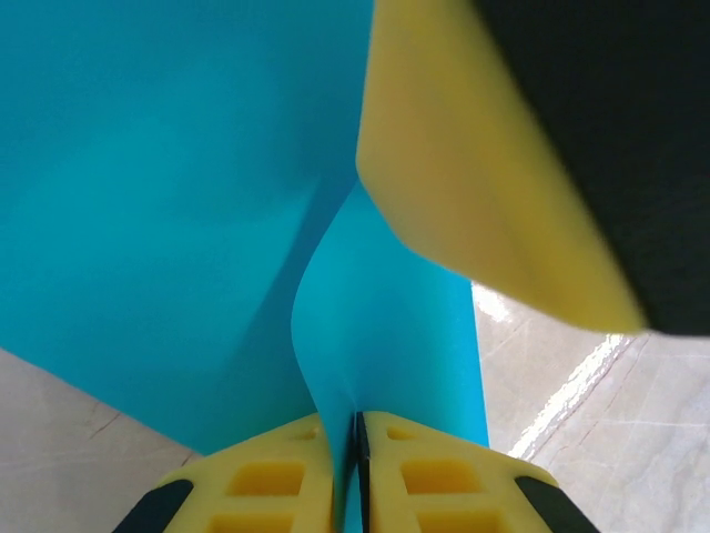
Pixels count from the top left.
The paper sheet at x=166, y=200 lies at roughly 7.9 centimeters from the camera.
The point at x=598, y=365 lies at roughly 11.9 centimeters from the camera.
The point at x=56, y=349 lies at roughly 7.5 centimeters from the camera.
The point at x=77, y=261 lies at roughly 7.5 centimeters from the camera.
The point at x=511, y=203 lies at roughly 3.4 centimeters from the camera.
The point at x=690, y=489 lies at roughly 13.5 centimeters from the camera.
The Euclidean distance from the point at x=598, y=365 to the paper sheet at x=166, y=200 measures 11.6 centimeters.
